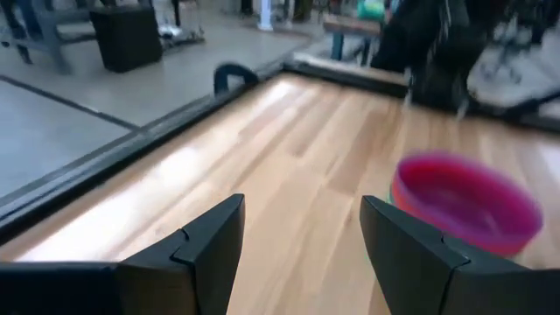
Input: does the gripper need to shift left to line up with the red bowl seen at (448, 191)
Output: No.
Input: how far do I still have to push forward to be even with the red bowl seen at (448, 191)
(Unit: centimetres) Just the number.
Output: 17.6
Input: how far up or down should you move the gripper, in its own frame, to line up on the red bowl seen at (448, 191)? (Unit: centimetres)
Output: down 7.9
